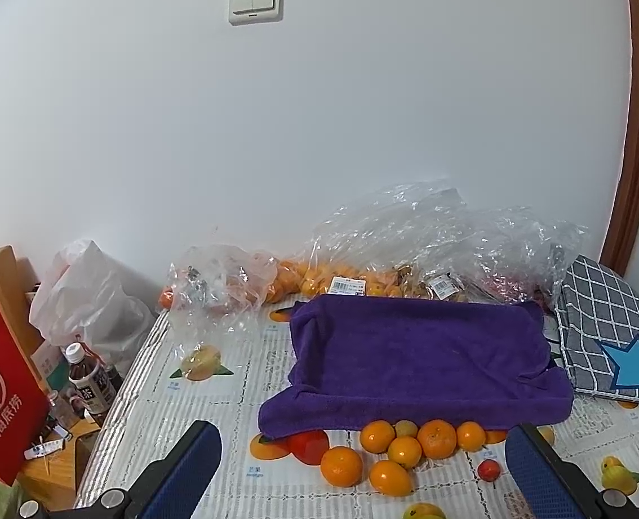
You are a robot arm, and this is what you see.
> Which is farther from the spot the photo was taken from, the surface at (416, 440) or the surface at (127, 72)?
the surface at (127, 72)
> For this image, determine the depth of the surface at (98, 459). Roughly is fine. Don't use digits.
twenty-nine centimetres
> Which object has the greater depth, the purple towel tray at (415, 363) or the surface at (96, 489)?
the purple towel tray at (415, 363)
> Compare the depth of the surface at (317, 271) and the surface at (440, 430). Which is farther?
the surface at (317, 271)
> camera to the small red fruit at (489, 470) distance pls
Roughly is fine. Don't use digits.
twenty-six centimetres
